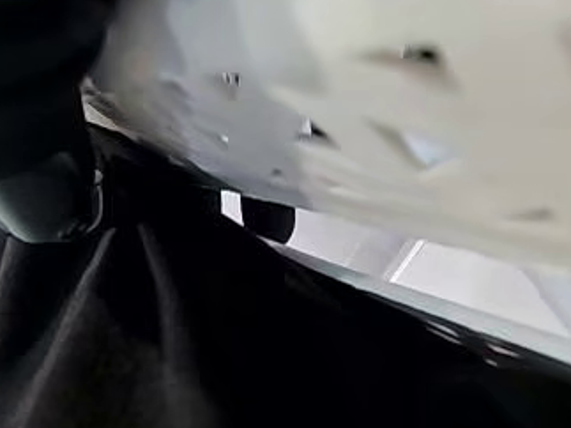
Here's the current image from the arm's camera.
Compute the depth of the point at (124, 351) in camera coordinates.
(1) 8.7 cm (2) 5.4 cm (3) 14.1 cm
(1) 8.7 cm

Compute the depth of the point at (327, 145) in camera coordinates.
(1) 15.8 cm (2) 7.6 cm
(2) 7.6 cm

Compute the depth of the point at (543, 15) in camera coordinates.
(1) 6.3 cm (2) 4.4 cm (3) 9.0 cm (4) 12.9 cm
(2) 4.4 cm

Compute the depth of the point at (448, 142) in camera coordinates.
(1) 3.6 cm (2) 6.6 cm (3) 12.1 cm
(2) 6.6 cm

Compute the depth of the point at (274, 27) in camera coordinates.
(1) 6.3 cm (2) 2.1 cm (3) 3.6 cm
(1) 6.3 cm

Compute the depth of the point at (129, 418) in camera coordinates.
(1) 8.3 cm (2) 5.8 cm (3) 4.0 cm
(1) 8.3 cm

